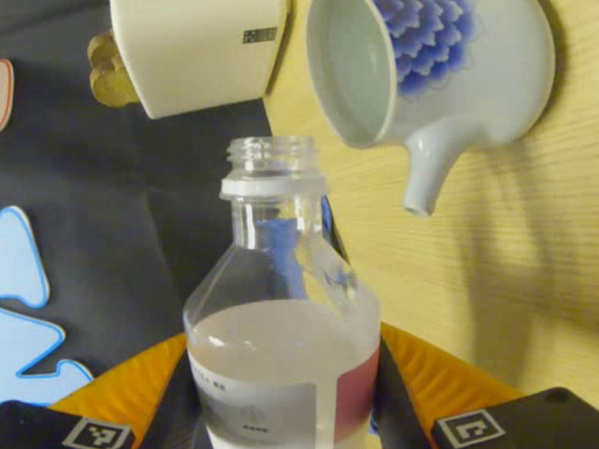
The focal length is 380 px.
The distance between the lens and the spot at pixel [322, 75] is 135mm.
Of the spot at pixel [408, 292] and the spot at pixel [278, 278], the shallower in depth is the spot at pixel [278, 278].
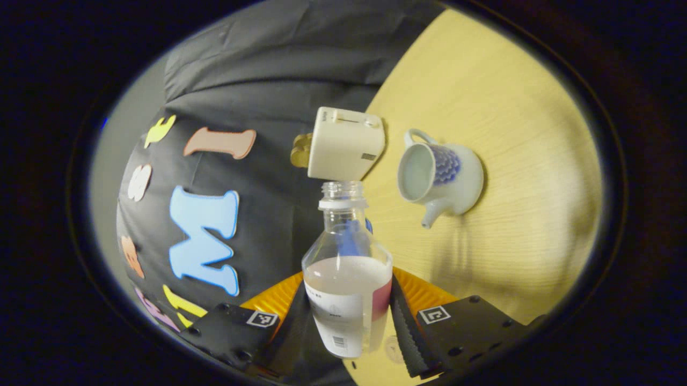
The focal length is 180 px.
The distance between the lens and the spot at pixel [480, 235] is 137mm.
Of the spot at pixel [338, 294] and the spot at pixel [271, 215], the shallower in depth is the spot at pixel [338, 294].
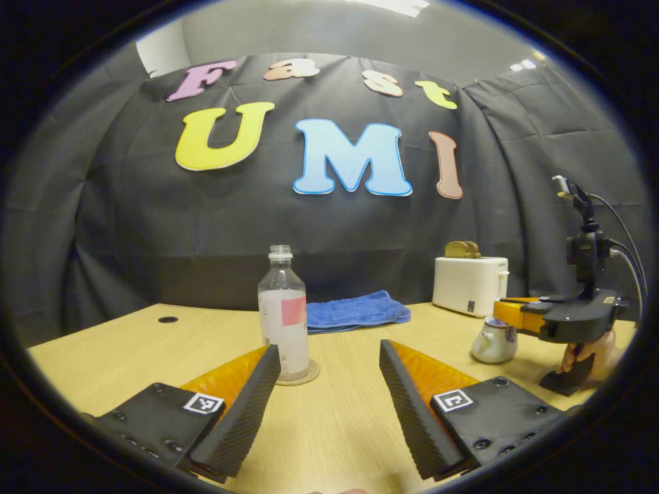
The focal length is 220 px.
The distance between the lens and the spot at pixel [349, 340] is 424mm.
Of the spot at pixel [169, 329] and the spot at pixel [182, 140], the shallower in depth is the spot at pixel [169, 329].
